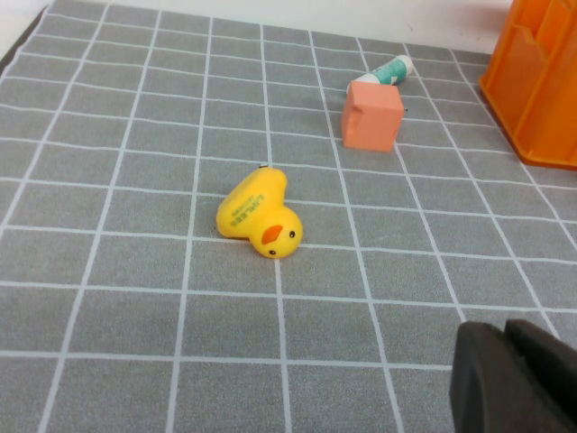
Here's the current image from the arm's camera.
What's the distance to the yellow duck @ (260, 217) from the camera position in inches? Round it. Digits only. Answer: 12
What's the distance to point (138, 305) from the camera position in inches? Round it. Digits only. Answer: 11
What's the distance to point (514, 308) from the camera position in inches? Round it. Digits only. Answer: 12
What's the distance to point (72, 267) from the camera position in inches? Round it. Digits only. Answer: 11
